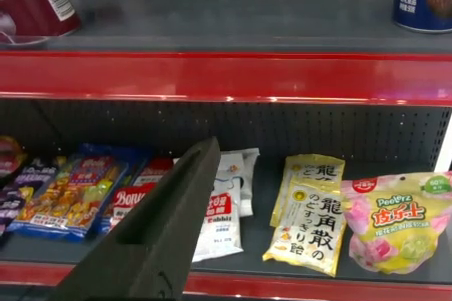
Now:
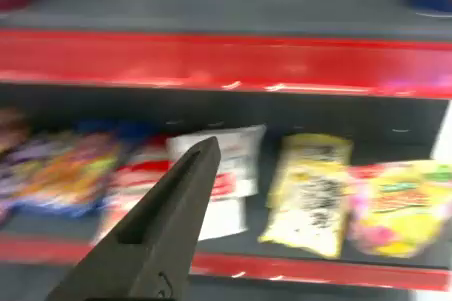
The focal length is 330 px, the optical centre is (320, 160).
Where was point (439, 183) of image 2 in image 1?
[439, 195]
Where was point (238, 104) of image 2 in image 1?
[237, 125]
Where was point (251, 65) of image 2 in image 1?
[250, 78]
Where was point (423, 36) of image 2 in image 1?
[413, 47]
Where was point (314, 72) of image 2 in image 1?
[311, 83]
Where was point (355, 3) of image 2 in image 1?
[348, 19]
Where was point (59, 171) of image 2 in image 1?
[58, 194]
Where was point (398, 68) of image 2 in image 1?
[391, 78]
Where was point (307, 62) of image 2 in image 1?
[304, 74]
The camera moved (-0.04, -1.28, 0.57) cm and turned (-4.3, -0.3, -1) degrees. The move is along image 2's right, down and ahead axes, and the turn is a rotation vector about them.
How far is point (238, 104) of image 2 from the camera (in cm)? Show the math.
Match in image 1: (237, 125)
Lens distortion: small
Without the rotation = (237, 125) rotated by (4.3, 0.3, 1) degrees = (239, 98)
Parallax in y = 98 - 104 = -6 px, too small to triangulate
Depth by eye: about 71.6 cm
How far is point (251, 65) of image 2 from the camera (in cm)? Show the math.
Match in image 1: (250, 78)
Lens distortion: small
Without the rotation = (250, 78) rotated by (4.3, 0.3, 1) degrees = (252, 50)
Parallax in y = 50 - 65 = -15 px
Pixels from centre = 50 - 160 = -110 px
Depth = (focal length * move down - pixels from centre * move ahead) / parallax = (330 * (-1.28) - (-110) * 0.57) / (-15) = (-422.4 - (-62.7)) / (-15) = -359.7 / (-15) = 24.0 cm
